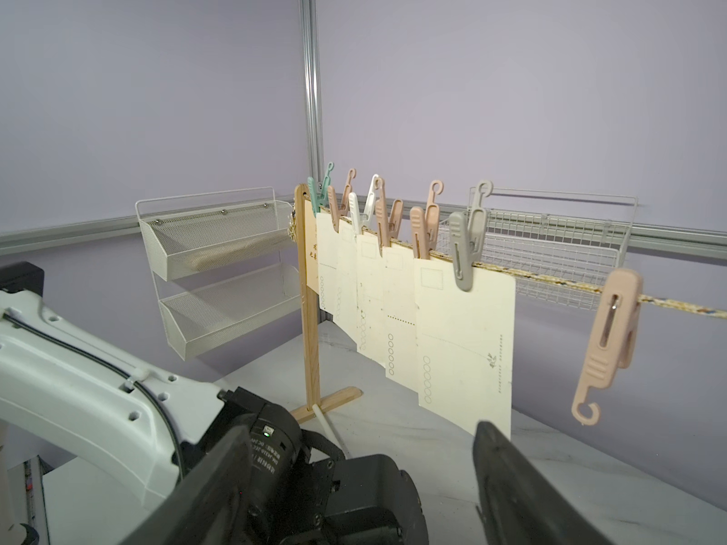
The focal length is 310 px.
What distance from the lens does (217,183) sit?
731 mm

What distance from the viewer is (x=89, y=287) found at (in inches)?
23.09

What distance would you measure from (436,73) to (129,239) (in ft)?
2.332

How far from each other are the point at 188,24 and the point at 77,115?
0.280 m

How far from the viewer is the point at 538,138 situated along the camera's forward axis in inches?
21.39

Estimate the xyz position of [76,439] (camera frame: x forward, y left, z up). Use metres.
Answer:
(0.207, 0.196, -0.106)

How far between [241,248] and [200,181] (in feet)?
0.638

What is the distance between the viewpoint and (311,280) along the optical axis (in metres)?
0.522

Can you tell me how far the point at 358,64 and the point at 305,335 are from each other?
62.6 cm

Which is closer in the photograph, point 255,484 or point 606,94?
point 255,484

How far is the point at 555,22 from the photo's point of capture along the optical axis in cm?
48.8

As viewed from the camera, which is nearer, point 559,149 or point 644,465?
point 559,149

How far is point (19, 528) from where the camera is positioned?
1.077 ft

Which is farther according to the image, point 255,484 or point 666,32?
point 666,32

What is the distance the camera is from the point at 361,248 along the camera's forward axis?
1.162 ft

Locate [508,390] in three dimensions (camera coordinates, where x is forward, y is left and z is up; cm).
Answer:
(23.4, -10.9, -8.3)

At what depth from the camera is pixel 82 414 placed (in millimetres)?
199

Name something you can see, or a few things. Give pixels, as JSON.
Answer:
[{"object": "string", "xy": [555, 282]}]
